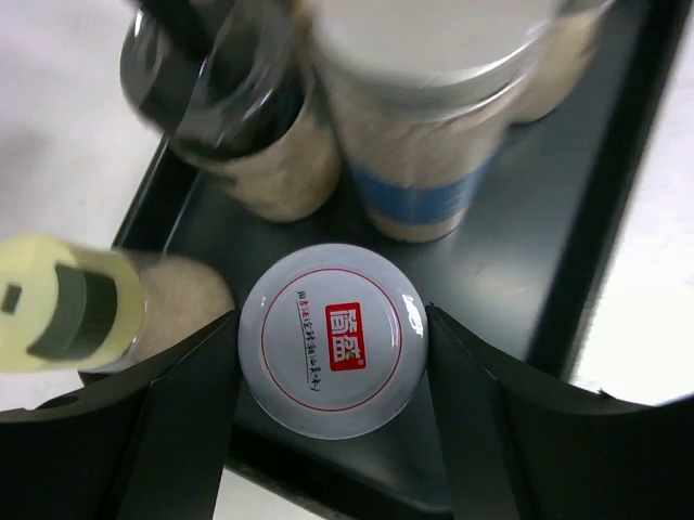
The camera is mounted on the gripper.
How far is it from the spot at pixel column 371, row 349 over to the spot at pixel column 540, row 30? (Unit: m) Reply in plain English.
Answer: Going straight from the spot at pixel column 371, row 349 to the spot at pixel column 540, row 30 covers 0.090 metres.
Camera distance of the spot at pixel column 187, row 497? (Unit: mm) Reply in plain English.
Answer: The camera sees the spot at pixel column 187, row 497 at a depth of 94 millimetres.
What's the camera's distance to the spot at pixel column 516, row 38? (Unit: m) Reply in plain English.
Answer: Measured from the camera, the spot at pixel column 516, row 38 is 0.091 metres away.
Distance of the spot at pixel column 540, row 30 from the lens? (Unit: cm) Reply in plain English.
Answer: In camera coordinates, the spot at pixel column 540, row 30 has a depth of 9.2 centimetres.
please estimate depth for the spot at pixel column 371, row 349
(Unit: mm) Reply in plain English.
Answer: The z-distance from the camera to the spot at pixel column 371, row 349 is 126 millimetres.
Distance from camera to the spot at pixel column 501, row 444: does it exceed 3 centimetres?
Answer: Yep
